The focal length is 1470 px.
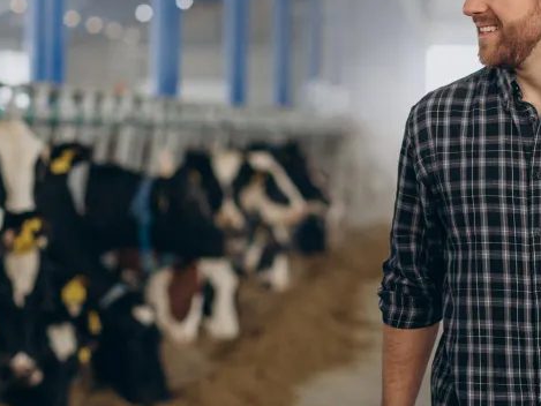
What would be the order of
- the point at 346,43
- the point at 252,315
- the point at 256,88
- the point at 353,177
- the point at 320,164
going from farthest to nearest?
the point at 256,88
the point at 346,43
the point at 353,177
the point at 320,164
the point at 252,315

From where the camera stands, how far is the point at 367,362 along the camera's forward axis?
920 cm

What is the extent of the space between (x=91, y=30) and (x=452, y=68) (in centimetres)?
1132

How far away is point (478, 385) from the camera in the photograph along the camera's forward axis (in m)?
2.50

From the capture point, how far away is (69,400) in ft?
20.7

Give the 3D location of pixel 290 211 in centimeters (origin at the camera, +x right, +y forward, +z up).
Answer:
(12, 920, -5)

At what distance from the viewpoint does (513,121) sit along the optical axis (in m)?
2.51

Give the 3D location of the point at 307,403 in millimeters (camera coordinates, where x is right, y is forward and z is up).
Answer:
(195, 7765, -1057)

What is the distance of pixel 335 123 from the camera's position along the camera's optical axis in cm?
1691

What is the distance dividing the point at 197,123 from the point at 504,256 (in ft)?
21.9

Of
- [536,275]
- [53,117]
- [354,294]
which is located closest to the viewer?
[536,275]

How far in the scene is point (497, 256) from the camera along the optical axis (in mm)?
2501

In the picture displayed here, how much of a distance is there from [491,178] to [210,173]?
5509mm

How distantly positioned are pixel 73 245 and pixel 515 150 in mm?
3835

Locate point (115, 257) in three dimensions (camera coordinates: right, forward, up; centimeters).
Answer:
(-73, 700, -26)

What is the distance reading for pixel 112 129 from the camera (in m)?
7.86

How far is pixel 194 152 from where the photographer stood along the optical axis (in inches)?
315

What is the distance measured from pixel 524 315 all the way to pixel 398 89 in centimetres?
3408

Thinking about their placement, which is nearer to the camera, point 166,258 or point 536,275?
point 536,275

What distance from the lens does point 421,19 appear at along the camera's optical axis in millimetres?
38814

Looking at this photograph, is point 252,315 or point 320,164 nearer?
point 252,315

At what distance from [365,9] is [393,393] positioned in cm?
3061
